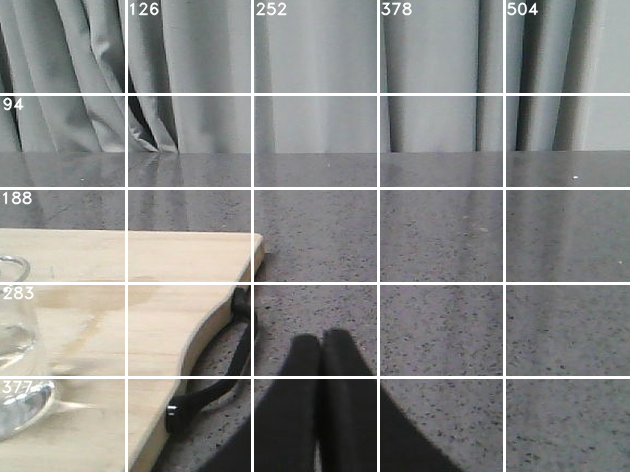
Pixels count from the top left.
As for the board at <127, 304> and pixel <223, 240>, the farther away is pixel <223, 240>.
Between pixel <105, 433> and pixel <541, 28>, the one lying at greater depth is pixel <541, 28>.
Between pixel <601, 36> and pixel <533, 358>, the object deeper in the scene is pixel <601, 36>.
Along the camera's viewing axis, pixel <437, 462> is 7 centimetres out.
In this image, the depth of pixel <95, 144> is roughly 76 centimetres.
